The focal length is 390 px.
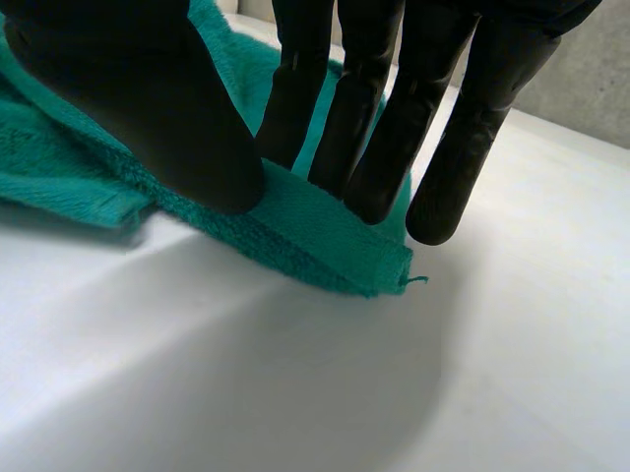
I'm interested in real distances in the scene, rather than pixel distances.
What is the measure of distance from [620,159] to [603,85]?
124 mm

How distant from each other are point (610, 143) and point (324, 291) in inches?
21.13

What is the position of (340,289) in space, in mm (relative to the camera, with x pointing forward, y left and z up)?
(147, -11, -22)

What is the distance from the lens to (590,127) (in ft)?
1.668

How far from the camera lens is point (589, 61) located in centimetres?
49.0

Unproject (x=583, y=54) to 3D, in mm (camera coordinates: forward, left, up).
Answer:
(491, -347, 228)

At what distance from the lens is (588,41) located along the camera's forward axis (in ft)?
1.590

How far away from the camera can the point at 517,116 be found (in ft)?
1.667

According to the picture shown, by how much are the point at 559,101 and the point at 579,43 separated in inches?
2.80

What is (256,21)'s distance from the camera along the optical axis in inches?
29.90

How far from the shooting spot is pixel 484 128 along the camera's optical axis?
11.5 cm

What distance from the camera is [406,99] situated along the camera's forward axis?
12.4 cm

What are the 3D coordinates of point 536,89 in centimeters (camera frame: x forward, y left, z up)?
(53.4, -31.3, 19.9)

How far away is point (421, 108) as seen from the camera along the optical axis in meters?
0.124

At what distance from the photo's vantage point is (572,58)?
50.0cm
